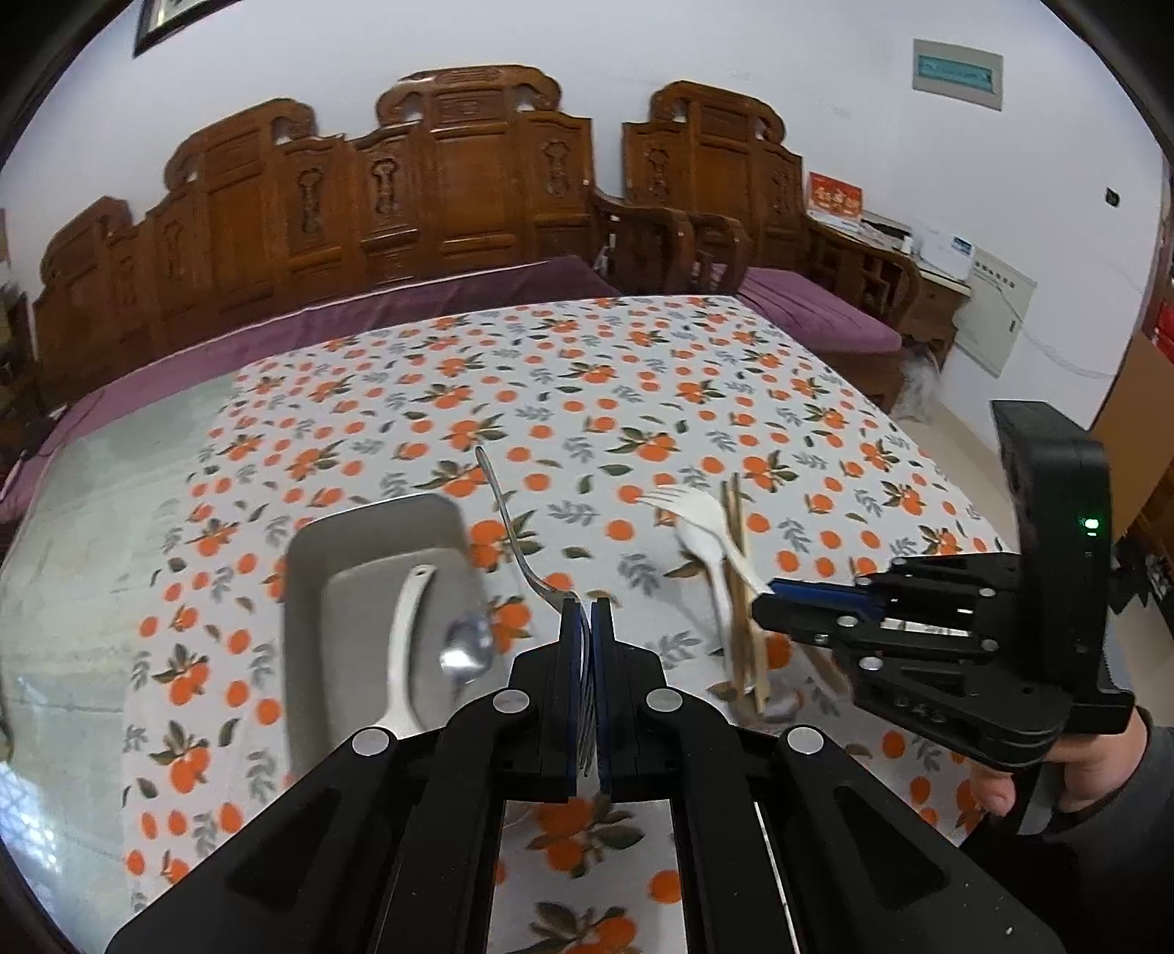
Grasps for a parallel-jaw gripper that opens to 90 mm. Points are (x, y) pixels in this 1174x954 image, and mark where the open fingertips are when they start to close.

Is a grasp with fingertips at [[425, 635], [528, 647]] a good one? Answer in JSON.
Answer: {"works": true}

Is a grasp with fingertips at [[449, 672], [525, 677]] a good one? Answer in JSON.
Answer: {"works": false, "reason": "finger_hits_object"}

